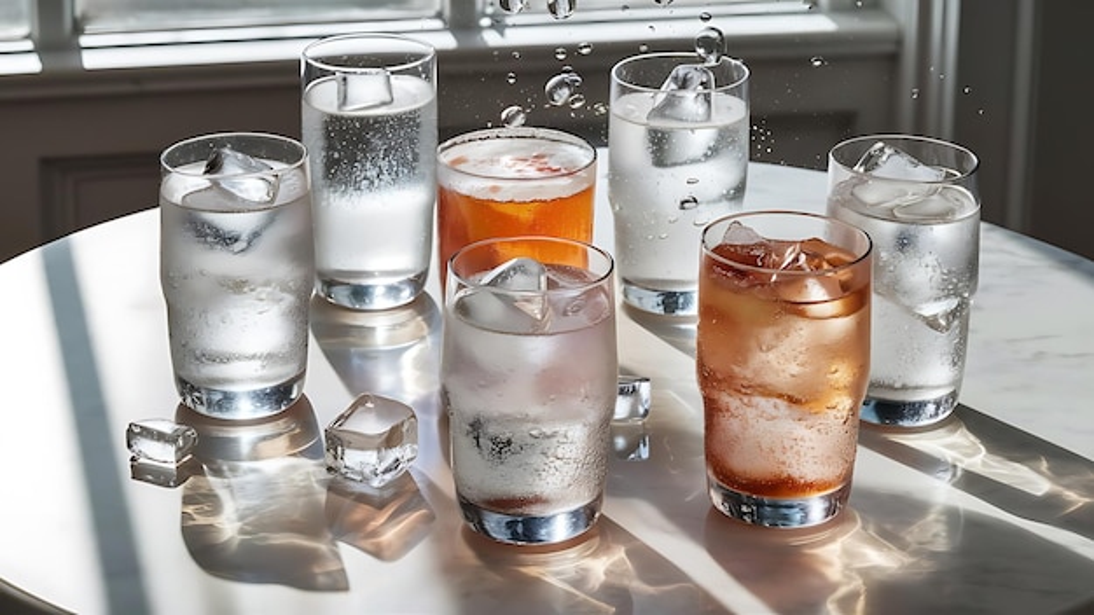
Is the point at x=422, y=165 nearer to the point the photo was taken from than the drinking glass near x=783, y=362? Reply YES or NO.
NO.

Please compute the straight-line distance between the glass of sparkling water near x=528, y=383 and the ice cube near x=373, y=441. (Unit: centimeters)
~10.3 cm.

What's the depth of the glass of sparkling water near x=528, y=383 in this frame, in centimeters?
~114.1 cm.

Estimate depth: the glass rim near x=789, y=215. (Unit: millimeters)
~1227 mm.

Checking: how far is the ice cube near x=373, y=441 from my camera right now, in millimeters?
~1213 mm.

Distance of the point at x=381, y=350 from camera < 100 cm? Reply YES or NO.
NO.

